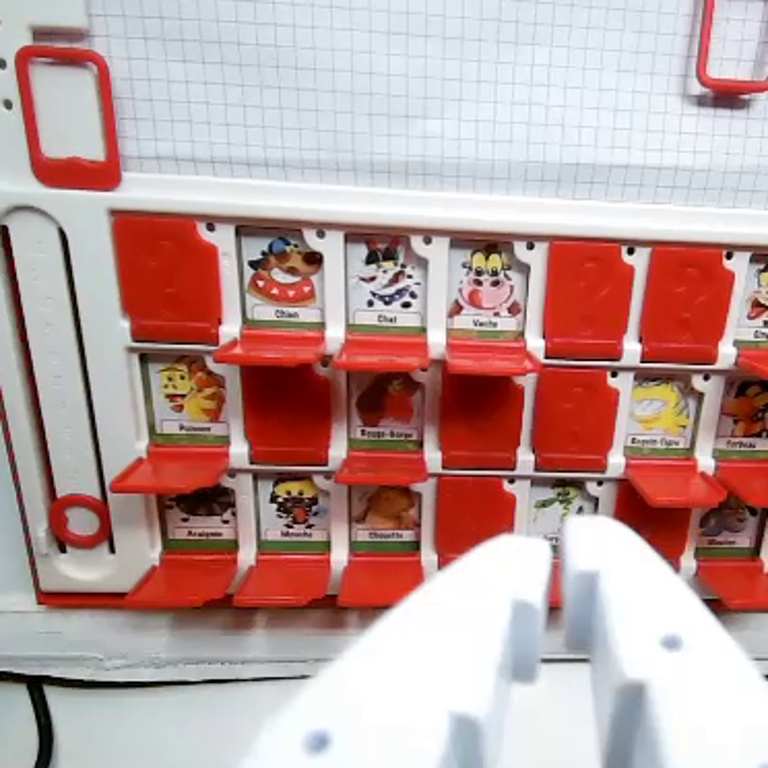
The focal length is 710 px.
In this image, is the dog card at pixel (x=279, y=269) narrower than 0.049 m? Yes
